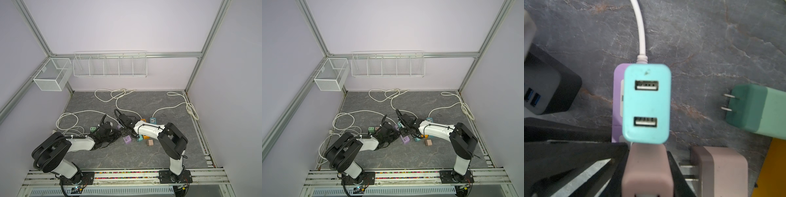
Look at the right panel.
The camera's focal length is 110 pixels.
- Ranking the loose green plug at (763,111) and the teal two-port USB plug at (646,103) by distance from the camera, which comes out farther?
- The loose green plug
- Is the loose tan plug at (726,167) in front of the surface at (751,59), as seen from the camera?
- Yes
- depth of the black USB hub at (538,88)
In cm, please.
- Approx. 10.3cm
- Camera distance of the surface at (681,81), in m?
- Approx. 0.133m
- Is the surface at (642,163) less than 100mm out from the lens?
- Yes
